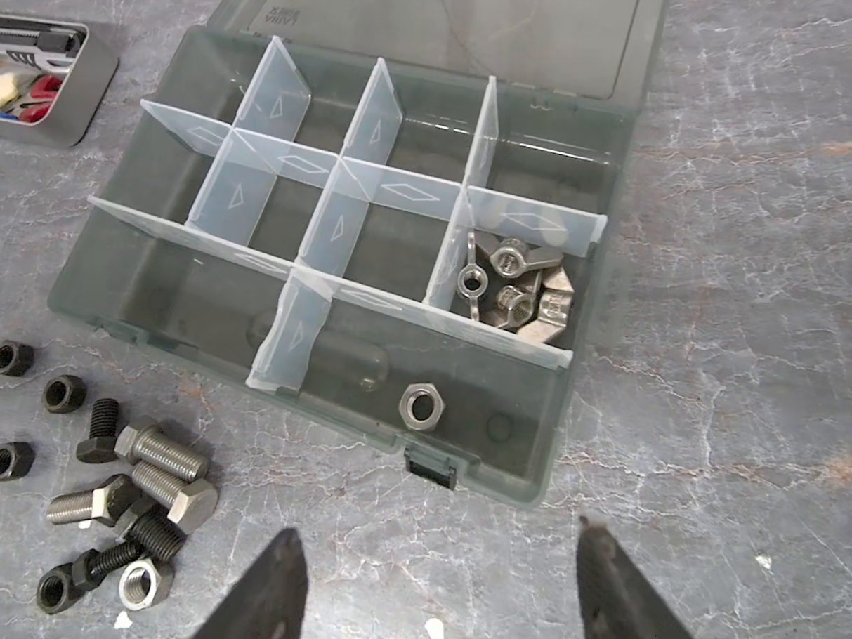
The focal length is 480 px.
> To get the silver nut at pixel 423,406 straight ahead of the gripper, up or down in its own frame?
In the tool frame, pointing straight at the silver nut at pixel 423,406 requires the gripper to move down.
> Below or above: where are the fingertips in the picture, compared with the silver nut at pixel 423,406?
In the picture, the fingertips are below the silver nut at pixel 423,406.
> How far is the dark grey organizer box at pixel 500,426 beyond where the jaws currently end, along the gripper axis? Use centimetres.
The dark grey organizer box at pixel 500,426: 14.1 centimetres.
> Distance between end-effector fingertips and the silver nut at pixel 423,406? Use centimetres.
I estimate 17.4 centimetres.
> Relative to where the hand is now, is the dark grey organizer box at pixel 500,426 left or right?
Should be right.
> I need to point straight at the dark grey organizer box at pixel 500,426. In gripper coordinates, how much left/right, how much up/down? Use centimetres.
The sideways and vertical offset from the gripper's axis to the dark grey organizer box at pixel 500,426 is 3.6 centimetres right and 9.2 centimetres down.
